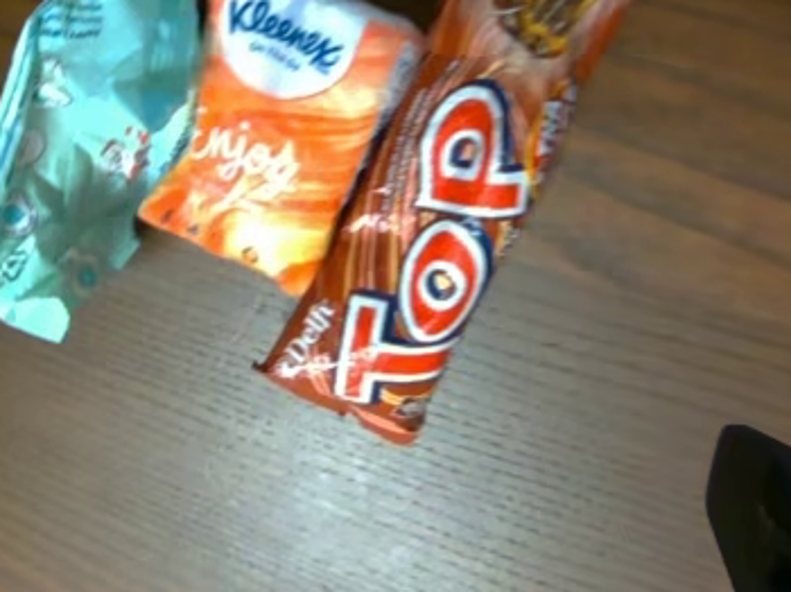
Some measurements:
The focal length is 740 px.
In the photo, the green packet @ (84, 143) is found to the left of the gripper.
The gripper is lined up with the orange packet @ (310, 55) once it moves 0.2 cm left and 3.9 cm up.
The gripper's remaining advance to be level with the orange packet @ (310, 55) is 10.4 cm.
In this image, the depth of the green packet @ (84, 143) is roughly 18.9 cm.
